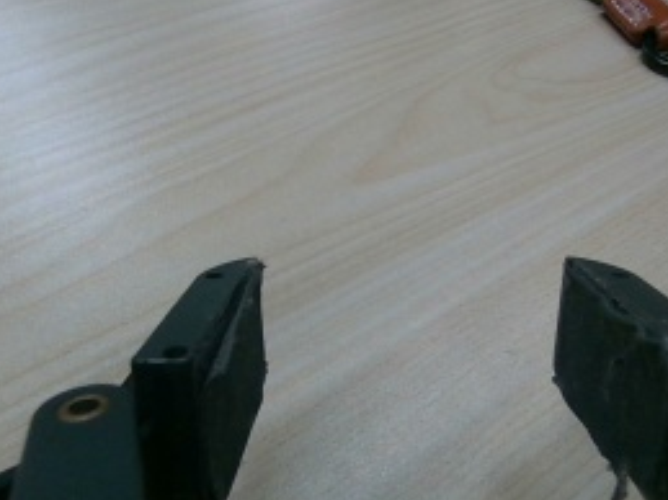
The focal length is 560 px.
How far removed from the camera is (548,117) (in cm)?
19.3

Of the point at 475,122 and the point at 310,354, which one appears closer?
the point at 310,354

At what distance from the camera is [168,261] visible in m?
0.15

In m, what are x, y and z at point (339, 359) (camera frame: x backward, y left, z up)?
(-0.130, -0.001, -0.025)

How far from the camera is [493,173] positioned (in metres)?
0.17

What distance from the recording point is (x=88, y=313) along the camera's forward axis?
0.453 ft

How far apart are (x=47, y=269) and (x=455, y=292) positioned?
0.343ft

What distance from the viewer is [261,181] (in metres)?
0.17

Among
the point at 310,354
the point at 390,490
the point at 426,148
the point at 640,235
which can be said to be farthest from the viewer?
the point at 426,148

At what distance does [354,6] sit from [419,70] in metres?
0.06

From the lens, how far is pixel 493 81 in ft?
0.68

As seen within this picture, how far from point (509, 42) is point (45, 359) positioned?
0.20 m

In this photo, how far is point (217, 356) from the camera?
0.242ft

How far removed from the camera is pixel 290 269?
0.15m

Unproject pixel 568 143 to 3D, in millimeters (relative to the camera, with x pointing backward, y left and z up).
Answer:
(-184, -79, 36)

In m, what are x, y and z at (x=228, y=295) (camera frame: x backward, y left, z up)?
(-0.083, 0.015, -0.007)

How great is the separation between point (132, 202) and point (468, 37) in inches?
5.88

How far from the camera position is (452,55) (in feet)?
0.72

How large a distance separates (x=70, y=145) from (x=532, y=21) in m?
0.19

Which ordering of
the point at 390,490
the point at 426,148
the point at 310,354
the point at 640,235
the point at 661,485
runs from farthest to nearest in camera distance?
1. the point at 426,148
2. the point at 640,235
3. the point at 310,354
4. the point at 390,490
5. the point at 661,485

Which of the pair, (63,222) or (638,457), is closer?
(638,457)

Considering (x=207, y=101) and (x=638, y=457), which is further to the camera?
(x=207, y=101)

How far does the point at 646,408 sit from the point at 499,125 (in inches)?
5.43
